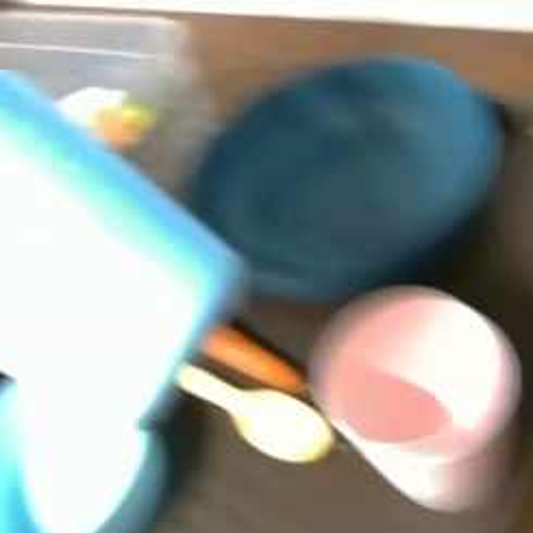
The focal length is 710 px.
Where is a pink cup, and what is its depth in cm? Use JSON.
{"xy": [414, 362], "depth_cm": 32.7}
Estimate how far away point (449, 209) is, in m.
0.403
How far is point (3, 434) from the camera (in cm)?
41.3
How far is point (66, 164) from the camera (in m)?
0.176
